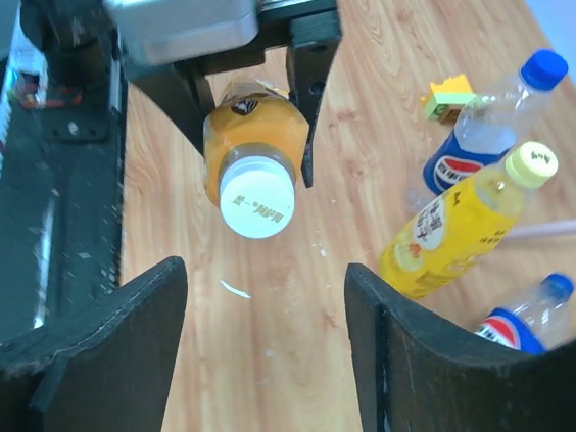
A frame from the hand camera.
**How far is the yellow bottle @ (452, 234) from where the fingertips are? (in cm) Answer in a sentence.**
The gap from the gripper tips to the yellow bottle @ (452, 234) is around 26.3 cm.

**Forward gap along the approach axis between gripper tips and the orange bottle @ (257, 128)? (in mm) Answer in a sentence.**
Along the gripper's pointing direction, the orange bottle @ (257, 128) lies ahead of the fingertips by 74 mm.

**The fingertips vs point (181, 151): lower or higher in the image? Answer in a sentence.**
In the image, the fingertips appear lower than point (181, 151).

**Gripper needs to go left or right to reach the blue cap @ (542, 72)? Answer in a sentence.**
Aligning the TCP with the blue cap @ (542, 72) requires a shift to the right.

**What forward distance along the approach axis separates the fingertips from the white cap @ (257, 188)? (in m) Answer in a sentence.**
Along the gripper's pointing direction, the white cap @ (257, 188) lies ahead of the fingertips by 0.035 m.

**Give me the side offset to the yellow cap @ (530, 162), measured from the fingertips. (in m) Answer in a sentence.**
The left-right offset of the yellow cap @ (530, 162) with respect to the end effector is 0.178 m to the right.

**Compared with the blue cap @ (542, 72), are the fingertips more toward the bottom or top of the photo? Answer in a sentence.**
The fingertips are nearer the bottom of the photo than the blue cap @ (542, 72).

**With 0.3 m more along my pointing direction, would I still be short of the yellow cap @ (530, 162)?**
no

